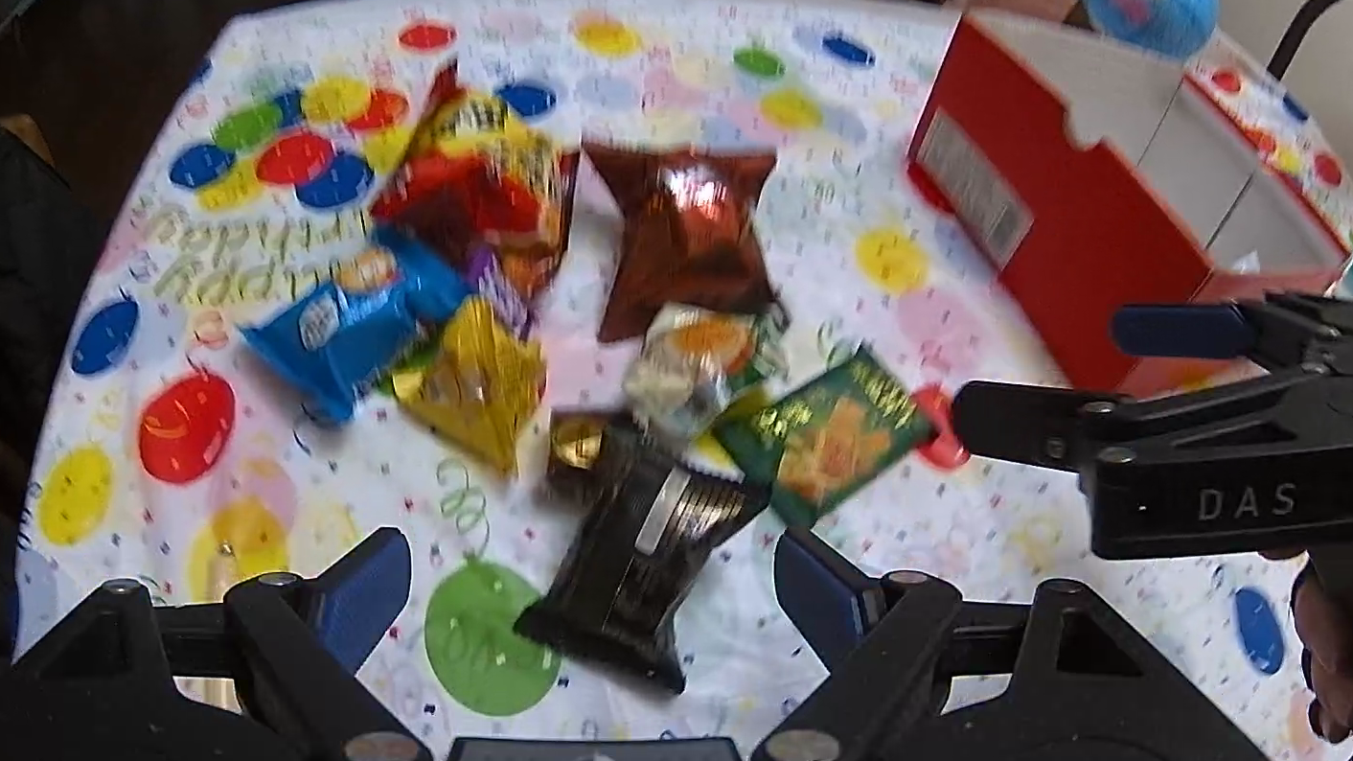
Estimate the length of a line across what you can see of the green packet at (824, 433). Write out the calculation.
Actual span: about 4.8 cm
Edge pixels: (792, 389), (864, 488)
Span in the image = sqrt((864 - 792)^2 + (488 - 389)^2) = 122 px
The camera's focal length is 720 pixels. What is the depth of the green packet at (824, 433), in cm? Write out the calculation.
Distance from the camera = focal length * actual span / span in the image = 720 * 4.8 / 122 = 28.3 cm
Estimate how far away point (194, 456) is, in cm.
24.3
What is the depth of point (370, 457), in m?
0.252
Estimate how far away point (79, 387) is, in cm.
25.3
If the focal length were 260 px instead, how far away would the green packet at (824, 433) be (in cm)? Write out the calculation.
Distance from the camera = focal length * actual span / span in the image = 260 * 4.8 / 122 = 10.2 cm
